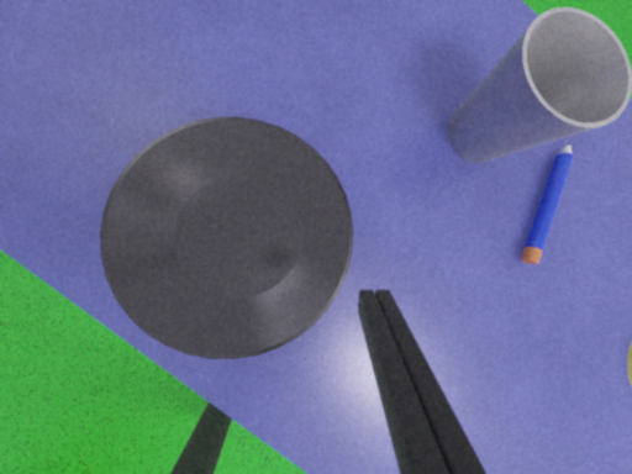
The range from the camera to the marker @ column 547, row 206 is 9 inches.
Looking at point column 470, row 379 and point column 143, row 417, the one further back is point column 143, row 417.
Seen from the camera, the plate @ column 226, row 237 lies at a depth of 7 inches.
Of point column 201, row 400 and the cup @ column 562, row 74, the one with the larger depth is point column 201, row 400.
The camera is separated from point column 621, row 57 by 6 inches.
Looking through the camera, point column 395, row 256 is about 8 inches away.
The actual distance between the cup @ column 562, row 74 and the marker @ column 547, row 206 is close to 4 inches.
